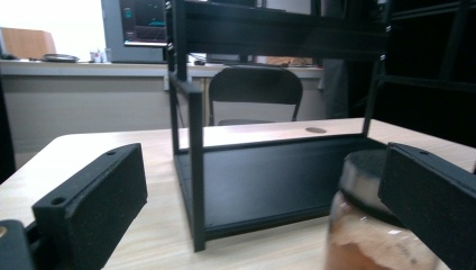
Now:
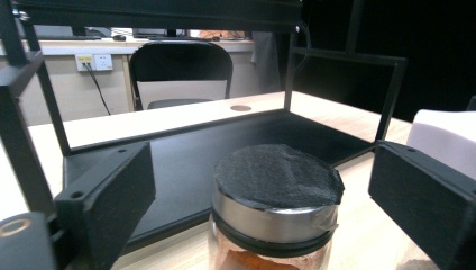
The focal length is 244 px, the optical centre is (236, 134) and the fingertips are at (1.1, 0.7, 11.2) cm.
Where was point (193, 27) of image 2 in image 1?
[275, 54]
